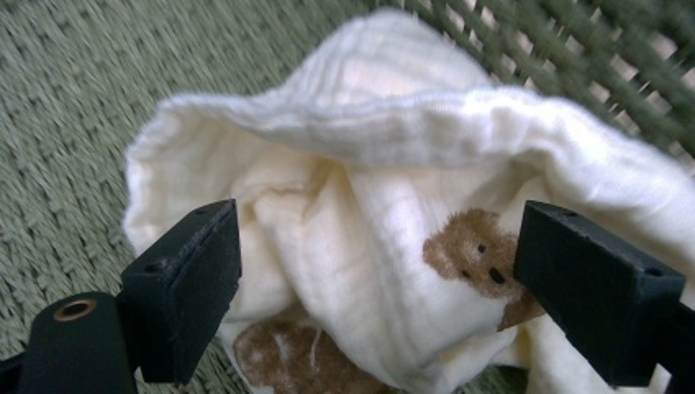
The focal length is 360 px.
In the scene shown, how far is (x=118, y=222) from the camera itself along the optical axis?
0.491 feet

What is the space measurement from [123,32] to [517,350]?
0.22 m

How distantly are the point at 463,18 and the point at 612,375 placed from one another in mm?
106

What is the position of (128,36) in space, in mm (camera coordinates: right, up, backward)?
(-106, 77, -171)

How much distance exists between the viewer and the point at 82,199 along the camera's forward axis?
15.2cm

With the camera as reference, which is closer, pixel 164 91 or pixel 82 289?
pixel 82 289

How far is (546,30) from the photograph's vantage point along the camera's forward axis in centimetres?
9.8

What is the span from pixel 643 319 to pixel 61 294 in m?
0.19

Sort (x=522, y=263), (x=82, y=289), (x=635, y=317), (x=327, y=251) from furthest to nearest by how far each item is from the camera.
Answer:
(x=82, y=289) → (x=327, y=251) → (x=522, y=263) → (x=635, y=317)

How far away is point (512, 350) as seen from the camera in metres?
0.13

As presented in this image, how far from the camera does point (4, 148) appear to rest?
157mm

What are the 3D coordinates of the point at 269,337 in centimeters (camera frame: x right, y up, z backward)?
(-2.6, -4.6, -11.6)

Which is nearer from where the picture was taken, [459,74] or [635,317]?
[635,317]

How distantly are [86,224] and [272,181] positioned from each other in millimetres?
99

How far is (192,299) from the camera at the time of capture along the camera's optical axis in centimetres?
7.1

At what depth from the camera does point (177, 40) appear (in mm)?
170

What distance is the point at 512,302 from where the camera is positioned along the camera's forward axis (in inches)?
3.59
